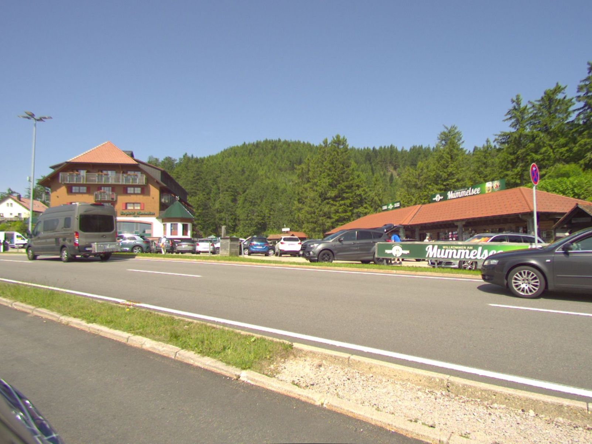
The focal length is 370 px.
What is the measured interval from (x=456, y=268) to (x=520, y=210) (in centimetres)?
1779

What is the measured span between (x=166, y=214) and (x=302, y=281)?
64530 mm

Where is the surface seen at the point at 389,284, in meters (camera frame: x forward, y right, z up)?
(9.25, 2.37, -1.53)

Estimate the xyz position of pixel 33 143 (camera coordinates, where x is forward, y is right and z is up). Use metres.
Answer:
(30.38, -20.77, 6.06)

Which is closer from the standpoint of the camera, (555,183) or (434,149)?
(555,183)

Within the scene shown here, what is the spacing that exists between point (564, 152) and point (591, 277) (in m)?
60.6

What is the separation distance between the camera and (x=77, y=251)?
1697cm

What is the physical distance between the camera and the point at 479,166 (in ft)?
246

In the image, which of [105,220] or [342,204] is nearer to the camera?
[105,220]

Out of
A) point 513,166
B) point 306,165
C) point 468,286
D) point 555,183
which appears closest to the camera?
point 468,286

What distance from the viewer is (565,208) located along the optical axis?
2655 centimetres

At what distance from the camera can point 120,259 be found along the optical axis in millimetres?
20042

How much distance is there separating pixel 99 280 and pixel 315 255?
330 inches

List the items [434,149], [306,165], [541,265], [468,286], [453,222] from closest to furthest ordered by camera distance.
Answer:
1. [541,265]
2. [468,286]
3. [453,222]
4. [434,149]
5. [306,165]

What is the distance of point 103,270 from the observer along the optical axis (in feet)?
45.4

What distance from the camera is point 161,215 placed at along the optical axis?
7022 centimetres

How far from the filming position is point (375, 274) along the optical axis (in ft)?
37.6

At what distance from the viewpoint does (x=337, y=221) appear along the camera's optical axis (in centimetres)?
6606

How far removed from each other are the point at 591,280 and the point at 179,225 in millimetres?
68189

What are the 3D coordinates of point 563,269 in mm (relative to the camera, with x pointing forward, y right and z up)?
(6623, 4970, -853)

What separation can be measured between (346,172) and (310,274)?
187ft

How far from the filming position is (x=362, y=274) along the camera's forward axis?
11.7 m

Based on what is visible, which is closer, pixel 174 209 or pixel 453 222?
pixel 453 222
